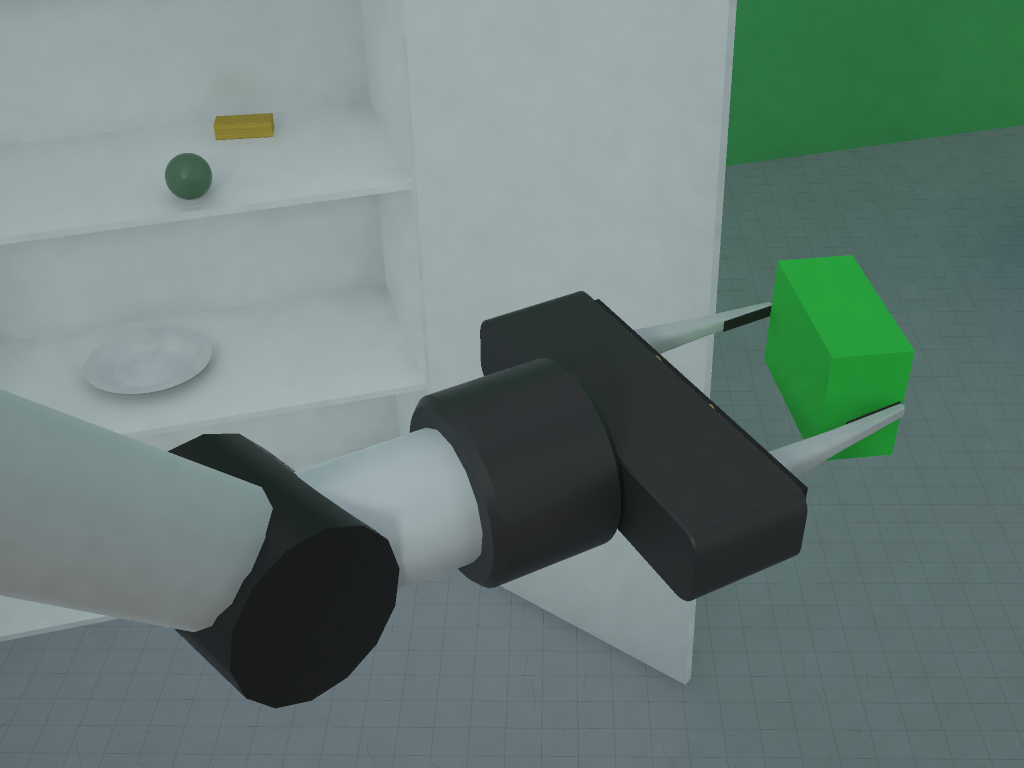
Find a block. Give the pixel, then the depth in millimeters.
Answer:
(835, 350), 478 millimeters

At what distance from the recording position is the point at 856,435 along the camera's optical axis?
0.475 meters

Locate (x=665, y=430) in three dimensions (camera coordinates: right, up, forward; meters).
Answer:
(0.053, -0.016, 0.456)

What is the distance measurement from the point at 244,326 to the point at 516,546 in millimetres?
1580

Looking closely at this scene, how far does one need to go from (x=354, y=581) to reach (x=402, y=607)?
150.0 cm

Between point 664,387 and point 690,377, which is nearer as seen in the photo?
point 664,387

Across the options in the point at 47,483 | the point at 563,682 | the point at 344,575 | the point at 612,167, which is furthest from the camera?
the point at 563,682

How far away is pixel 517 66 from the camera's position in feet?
4.770

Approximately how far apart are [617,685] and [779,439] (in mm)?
634

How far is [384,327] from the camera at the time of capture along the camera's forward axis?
6.364ft

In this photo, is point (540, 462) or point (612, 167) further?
point (612, 167)

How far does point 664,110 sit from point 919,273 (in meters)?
1.492

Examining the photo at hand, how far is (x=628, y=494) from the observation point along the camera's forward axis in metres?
0.445

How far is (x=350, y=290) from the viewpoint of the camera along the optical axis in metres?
2.038

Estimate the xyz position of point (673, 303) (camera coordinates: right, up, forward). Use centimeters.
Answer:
(17.9, 8.9, 145.9)

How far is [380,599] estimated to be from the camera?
42.1cm

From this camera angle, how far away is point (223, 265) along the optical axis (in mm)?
1961

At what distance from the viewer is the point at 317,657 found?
1.349 ft
